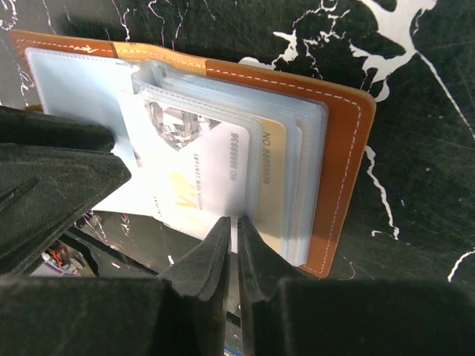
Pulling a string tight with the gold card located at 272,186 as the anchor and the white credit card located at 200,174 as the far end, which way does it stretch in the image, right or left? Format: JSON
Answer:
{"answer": "left"}
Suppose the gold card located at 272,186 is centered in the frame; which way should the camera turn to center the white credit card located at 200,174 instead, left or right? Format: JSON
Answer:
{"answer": "left"}
